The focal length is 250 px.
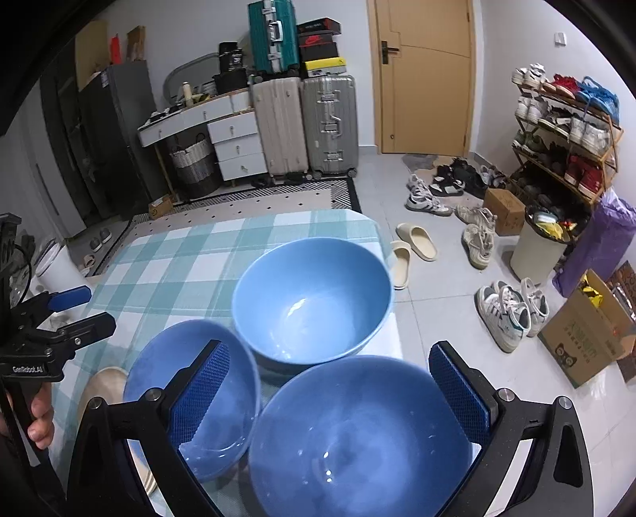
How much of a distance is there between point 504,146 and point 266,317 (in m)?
3.050

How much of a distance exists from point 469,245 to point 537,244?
41.4cm

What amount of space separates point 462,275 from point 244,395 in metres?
1.188

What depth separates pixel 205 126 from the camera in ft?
6.087

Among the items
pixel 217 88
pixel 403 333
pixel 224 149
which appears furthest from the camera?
pixel 224 149

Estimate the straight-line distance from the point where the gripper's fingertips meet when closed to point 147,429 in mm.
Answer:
100

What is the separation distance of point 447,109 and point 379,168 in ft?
4.174

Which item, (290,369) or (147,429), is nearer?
(147,429)

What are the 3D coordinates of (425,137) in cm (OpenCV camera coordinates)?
(116.3, -165.9, 243.0)

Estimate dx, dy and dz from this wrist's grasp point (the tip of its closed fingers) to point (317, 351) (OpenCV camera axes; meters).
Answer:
(-0.017, 0.075, 0.210)

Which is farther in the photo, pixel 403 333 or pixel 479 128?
pixel 479 128

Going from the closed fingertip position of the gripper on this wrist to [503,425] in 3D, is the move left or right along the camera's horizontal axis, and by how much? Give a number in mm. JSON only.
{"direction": "right", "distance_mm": 52}

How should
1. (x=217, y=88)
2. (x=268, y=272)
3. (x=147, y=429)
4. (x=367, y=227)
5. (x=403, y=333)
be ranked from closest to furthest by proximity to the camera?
(x=147, y=429) → (x=268, y=272) → (x=367, y=227) → (x=403, y=333) → (x=217, y=88)

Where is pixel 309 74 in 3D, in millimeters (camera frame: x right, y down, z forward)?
(-169, -1706, 1545)

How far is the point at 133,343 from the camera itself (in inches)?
15.02

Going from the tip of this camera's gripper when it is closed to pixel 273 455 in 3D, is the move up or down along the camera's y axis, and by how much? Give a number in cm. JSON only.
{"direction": "down", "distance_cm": 14.2}

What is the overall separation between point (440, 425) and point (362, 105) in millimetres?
2818

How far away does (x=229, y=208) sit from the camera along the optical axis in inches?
75.07

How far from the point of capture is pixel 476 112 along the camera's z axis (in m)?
2.166

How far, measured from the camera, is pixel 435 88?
196.8cm

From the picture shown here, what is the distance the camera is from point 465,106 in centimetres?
207.8

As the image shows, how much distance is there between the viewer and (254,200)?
194.4 cm

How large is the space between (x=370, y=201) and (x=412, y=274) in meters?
0.798

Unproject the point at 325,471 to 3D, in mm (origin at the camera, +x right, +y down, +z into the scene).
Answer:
(-4, 227, 213)

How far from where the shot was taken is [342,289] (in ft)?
1.258

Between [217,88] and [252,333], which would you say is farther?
[217,88]

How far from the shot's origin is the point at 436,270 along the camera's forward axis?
46.53 inches
